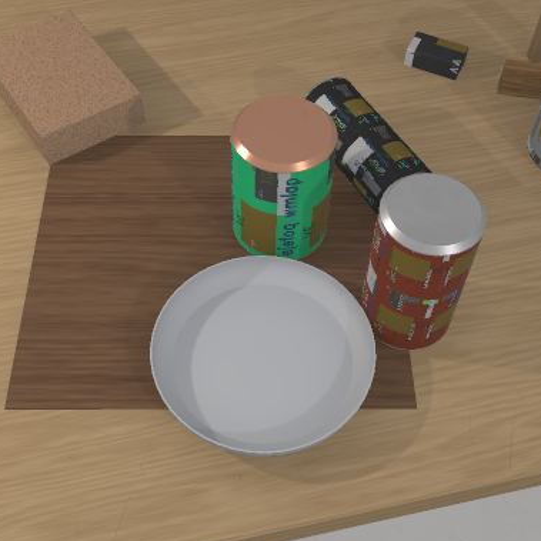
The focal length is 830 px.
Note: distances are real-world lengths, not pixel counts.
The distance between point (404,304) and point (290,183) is 111mm.
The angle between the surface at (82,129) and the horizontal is 89 deg.
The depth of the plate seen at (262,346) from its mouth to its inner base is 18mm.
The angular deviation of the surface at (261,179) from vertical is 0 deg.
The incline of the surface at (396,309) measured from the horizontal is 90 deg.
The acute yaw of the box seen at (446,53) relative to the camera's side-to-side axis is 26 deg.
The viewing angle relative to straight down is 35 deg.
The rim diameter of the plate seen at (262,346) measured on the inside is 153mm.
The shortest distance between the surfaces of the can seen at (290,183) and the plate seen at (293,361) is 7mm.
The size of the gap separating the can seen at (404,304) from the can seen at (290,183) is 51mm.
